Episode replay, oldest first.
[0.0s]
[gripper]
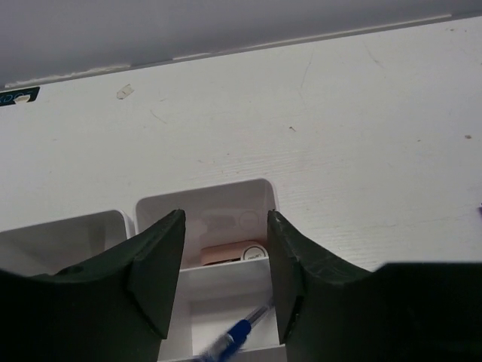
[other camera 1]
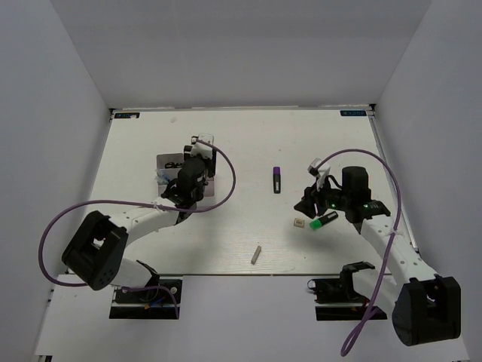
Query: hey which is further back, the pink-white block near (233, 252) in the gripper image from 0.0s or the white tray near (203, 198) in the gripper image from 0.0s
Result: pink-white block
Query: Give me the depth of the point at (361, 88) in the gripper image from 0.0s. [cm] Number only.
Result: 40
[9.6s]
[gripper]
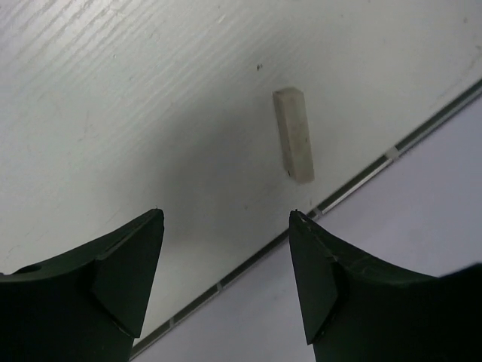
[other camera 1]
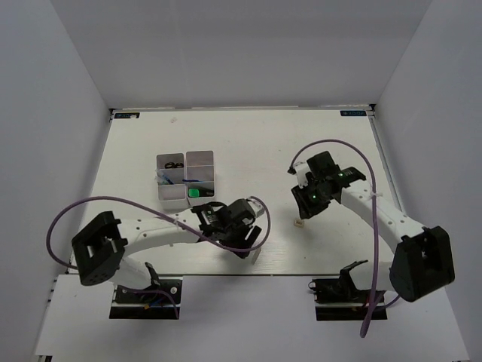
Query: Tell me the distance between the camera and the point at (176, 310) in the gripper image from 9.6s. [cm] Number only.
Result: 23
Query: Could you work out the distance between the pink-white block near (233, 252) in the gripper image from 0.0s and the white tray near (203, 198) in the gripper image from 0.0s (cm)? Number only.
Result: 10
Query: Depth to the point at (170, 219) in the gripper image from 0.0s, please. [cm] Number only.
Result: 13
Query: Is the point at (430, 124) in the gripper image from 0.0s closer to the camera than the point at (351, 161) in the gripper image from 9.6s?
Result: Nope.
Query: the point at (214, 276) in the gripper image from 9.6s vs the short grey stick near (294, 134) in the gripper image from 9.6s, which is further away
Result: point at (214, 276) in the gripper image from 9.6s
